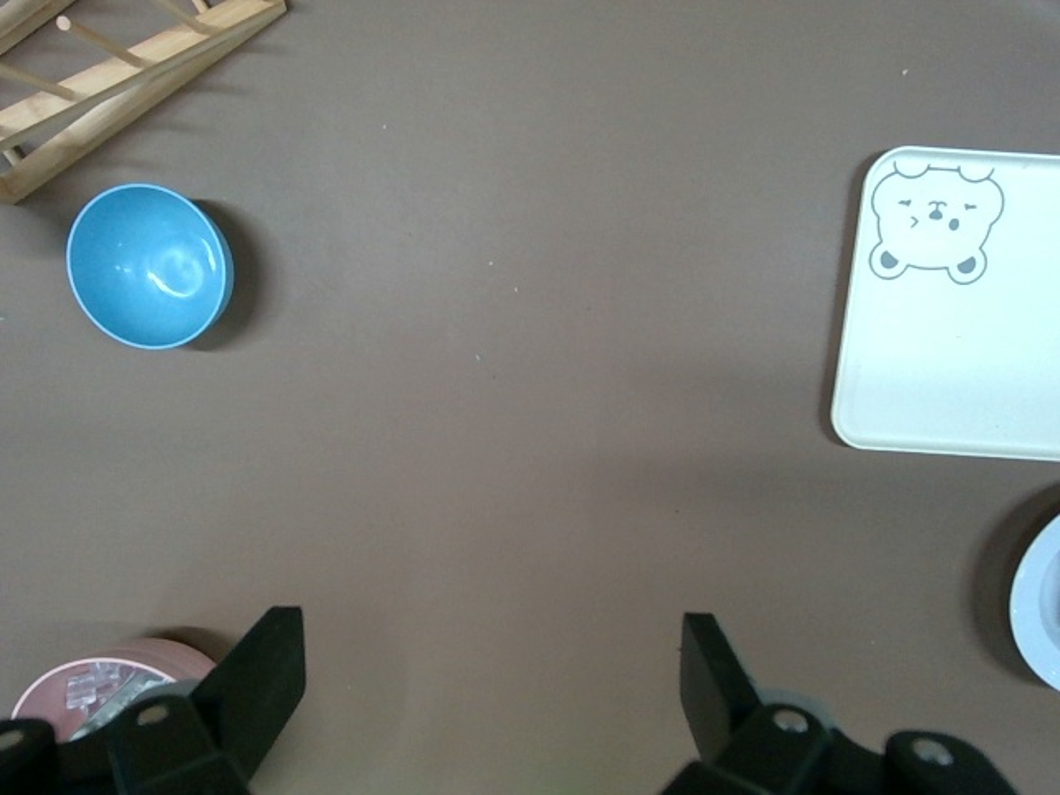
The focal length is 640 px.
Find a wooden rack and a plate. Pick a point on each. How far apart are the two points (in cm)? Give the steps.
Wooden rack: at (83, 108), depth ≈ 51.8 cm
Plate: at (951, 323), depth ≈ 57.8 cm
Offset across the image ≈ 76.4 cm
Depth offset = 57.8 − 51.8 = 6.0 cm
Straight-line distance = √(offset across the image² + depth offset²) = √(76.4² + 6.0²) = 76.6 cm
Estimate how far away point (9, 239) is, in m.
0.578
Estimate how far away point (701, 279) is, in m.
0.576
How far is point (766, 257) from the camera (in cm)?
57.2
